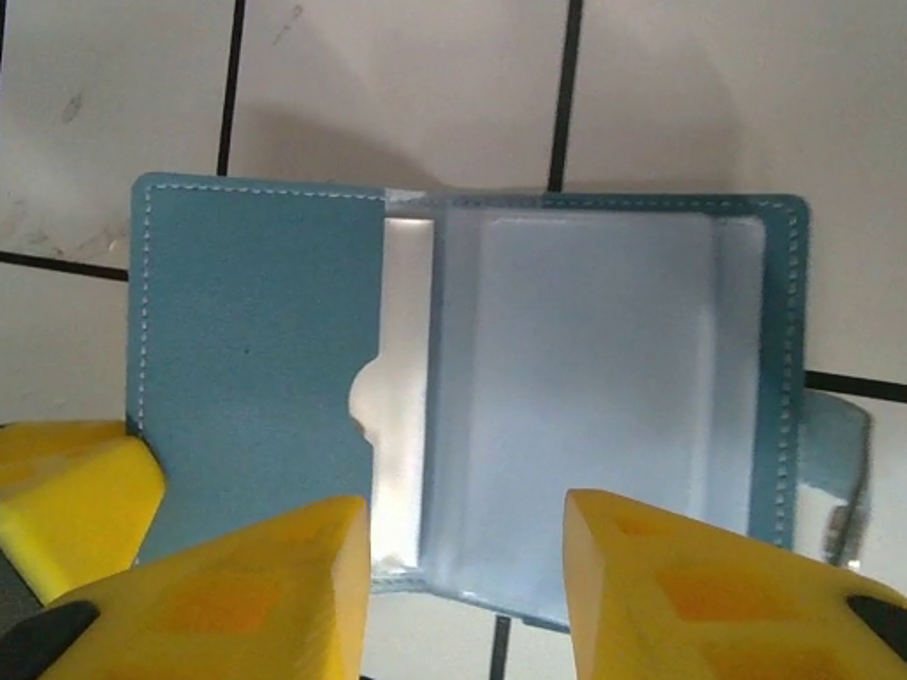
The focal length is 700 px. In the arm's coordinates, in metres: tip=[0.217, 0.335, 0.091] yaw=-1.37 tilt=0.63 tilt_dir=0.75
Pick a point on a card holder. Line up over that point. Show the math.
Card holder: at (589, 355)
Spot straight below the gripper: (573, 439)
Offset right in the image ≈ 0.005 m
Offset up in the image ≈ 0.019 m
Image right, in the arm's axes = (cos(yaw), sin(yaw)) = (cos(-1.37), sin(-1.37)) = (0.199, -0.980)
Image up, in the arm's axes = (-sin(yaw), cos(yaw)) = (0.980, 0.199)
Move = offset right * image right + offset up * image up = 0.005 * (0.199, -0.980) + 0.019 * (0.980, 0.199) = (0.020, -0.001) m
Goal = tip + move = (0.217, 0.335) + (0.020, -0.001) = (0.237, 0.334) m
Length of the move = sqrt(0.020^2 + (-0.001)^2) = 0.02002 m
Already lined up (within 0.02 m)? 0.02002 >= 0.02, so no
